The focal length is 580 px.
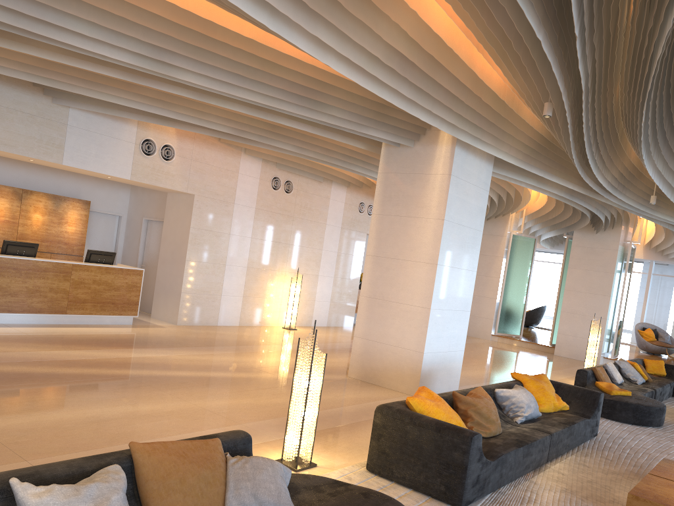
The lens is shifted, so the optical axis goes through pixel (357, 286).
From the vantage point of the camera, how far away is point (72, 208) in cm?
1181

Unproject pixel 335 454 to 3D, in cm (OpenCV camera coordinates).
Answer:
(-20, 150, 522)

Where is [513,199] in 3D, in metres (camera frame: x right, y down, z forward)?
(3.97, -2.21, 14.86)

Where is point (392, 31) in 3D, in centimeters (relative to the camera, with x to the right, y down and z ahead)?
(32, -234, 535)

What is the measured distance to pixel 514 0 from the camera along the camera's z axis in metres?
4.12

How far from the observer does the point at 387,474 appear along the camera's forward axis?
4715 millimetres

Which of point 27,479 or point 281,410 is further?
point 281,410

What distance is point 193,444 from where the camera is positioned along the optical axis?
3185mm

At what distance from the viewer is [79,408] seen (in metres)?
5.47

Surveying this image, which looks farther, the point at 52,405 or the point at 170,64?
the point at 170,64

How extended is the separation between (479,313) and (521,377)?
11.3 metres

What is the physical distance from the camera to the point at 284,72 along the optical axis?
6.85 m

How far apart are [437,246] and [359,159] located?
3694 mm

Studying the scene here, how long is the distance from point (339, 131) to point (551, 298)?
59.2 ft

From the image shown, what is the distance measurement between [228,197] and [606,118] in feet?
24.8

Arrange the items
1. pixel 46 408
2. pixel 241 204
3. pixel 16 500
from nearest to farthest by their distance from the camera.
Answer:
pixel 16 500 → pixel 46 408 → pixel 241 204

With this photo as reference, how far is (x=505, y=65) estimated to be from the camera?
5694 millimetres

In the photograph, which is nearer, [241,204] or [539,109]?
[539,109]

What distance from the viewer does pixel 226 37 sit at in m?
6.20

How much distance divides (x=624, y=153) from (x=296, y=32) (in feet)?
19.4

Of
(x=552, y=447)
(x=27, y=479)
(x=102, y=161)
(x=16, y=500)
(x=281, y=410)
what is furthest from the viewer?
(x=102, y=161)

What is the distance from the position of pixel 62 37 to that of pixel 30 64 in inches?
86.0

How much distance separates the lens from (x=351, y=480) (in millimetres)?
4611
